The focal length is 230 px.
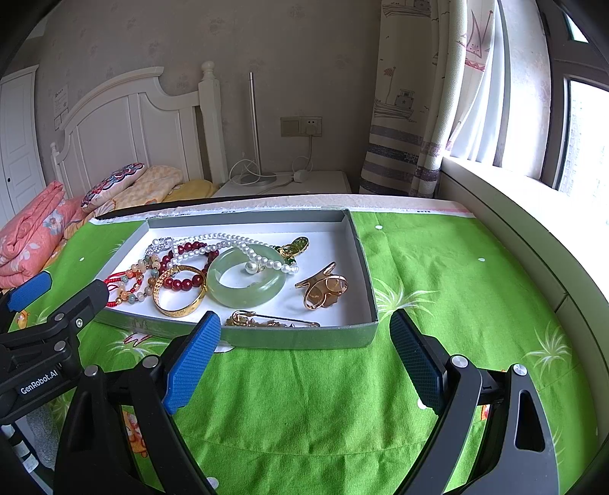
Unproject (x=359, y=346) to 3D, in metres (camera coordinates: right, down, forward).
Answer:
(0.039, 0.070, 0.162)

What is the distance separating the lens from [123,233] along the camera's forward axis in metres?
0.327

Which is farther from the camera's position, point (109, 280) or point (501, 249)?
point (501, 249)

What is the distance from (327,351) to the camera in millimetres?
163

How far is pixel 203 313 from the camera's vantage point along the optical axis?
19.1 centimetres

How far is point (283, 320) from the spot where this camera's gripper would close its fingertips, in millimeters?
63

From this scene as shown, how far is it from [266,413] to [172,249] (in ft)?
0.700

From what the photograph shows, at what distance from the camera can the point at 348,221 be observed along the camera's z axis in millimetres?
270

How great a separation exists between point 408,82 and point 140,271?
0.752m

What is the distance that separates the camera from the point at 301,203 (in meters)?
0.377

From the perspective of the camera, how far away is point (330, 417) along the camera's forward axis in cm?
12.0

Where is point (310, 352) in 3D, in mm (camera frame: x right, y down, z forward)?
(3, 75, 163)

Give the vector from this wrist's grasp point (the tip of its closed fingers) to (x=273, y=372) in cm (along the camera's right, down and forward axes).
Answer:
(-2.4, 4.9, 2.0)

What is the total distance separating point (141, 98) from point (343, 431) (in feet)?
4.429

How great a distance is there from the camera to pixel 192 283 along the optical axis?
0.216 m

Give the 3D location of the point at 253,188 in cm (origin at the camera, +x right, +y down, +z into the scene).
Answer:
(-19.9, -23.9, 84.5)

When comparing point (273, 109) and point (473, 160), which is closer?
point (473, 160)

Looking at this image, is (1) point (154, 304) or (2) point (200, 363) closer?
(2) point (200, 363)

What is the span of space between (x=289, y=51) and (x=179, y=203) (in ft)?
2.597

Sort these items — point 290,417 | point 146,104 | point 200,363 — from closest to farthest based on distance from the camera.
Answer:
point 200,363 → point 290,417 → point 146,104

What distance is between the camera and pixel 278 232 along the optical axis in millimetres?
295

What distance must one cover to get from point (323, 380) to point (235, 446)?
76mm

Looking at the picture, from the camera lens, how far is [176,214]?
36.9 centimetres

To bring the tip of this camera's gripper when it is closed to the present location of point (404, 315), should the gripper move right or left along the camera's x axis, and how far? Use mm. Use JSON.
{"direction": "right", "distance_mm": 43}

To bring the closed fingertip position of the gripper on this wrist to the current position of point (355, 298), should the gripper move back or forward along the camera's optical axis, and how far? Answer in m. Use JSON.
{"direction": "forward", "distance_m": 0.068}

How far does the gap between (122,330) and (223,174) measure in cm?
95.0

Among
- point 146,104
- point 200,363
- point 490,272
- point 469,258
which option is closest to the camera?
point 200,363
